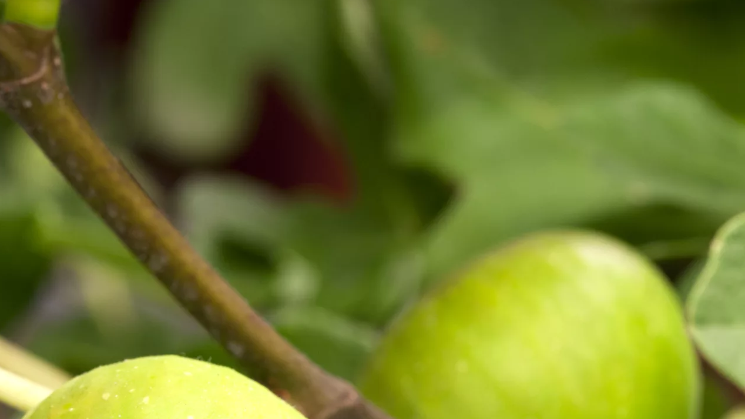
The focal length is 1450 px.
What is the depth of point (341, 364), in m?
0.27
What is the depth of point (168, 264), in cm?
18.6
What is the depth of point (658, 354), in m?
0.23
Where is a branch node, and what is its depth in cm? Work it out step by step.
Position in the image: (32, 81)
Endpoints: (0, 110), (59, 53)
Size in pixels = √((59 - 0)² + (110 - 53)²) = 82 px
Physical size ≈ 1.0 cm
Distance from the camera = focal length × physical size / size in pixels = 1450 × 1.0 / 82 = 17.7 cm
